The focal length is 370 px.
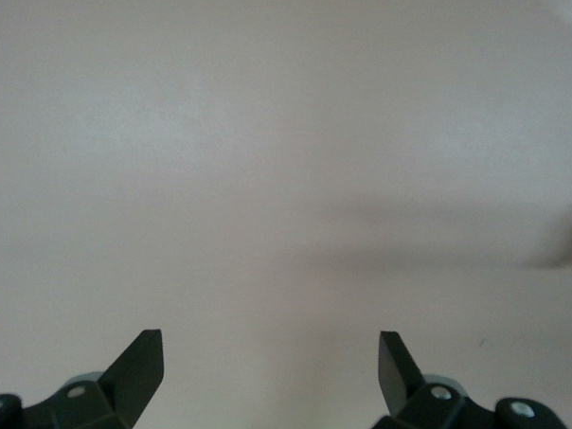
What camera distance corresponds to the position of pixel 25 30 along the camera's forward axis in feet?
1.927

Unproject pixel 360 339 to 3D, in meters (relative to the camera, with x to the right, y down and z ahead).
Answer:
(0.137, 0.230, 0.670)

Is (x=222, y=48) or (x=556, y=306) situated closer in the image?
(x=222, y=48)

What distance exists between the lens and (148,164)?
62.0 cm

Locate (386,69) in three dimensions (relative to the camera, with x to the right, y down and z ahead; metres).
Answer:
(0.168, -0.241, 0.604)

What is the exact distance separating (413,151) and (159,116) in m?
0.431

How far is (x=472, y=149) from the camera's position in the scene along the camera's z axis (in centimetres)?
62.6

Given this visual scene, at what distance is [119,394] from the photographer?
0.388 feet

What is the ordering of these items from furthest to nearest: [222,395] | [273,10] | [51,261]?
[222,395] > [51,261] > [273,10]

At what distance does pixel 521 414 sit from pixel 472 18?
67.4 cm

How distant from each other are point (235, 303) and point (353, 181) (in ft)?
0.984

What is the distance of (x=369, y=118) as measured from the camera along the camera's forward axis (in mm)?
616

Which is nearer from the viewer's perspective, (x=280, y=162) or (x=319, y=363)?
(x=280, y=162)

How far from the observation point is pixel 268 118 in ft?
2.011

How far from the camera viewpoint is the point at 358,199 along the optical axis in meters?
0.634

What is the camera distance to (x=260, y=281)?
25.66 inches

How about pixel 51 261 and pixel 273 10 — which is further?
pixel 51 261

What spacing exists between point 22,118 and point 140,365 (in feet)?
2.112

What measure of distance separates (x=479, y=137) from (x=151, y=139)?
0.558 meters

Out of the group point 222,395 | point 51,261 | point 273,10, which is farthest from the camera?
point 222,395

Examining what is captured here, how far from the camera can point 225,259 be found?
0.645 meters

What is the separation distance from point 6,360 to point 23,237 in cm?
23.0

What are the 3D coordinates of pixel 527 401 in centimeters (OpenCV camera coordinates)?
(6.9, 5.4, 10.3)
